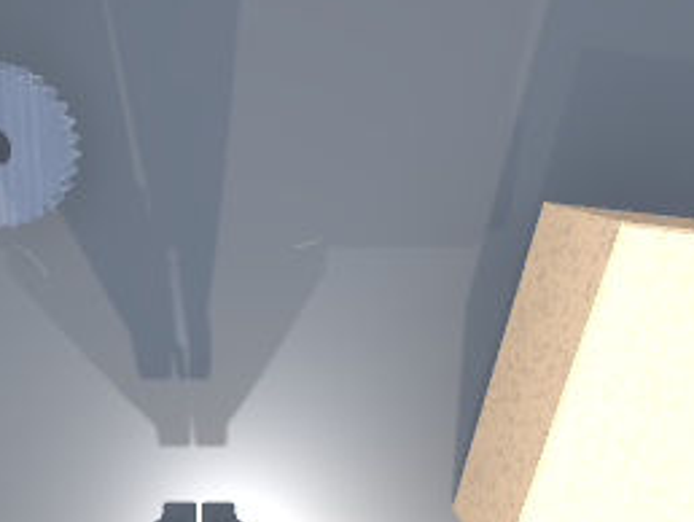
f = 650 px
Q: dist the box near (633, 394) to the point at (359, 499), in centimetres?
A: 7.0cm
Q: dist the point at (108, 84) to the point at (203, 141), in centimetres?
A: 2.3cm
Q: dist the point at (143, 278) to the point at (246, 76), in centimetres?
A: 5.0cm
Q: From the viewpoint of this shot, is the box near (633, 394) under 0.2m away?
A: Yes
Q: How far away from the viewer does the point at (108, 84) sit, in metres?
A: 0.140m or so.
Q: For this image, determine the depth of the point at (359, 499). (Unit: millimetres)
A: Approximately 174mm.
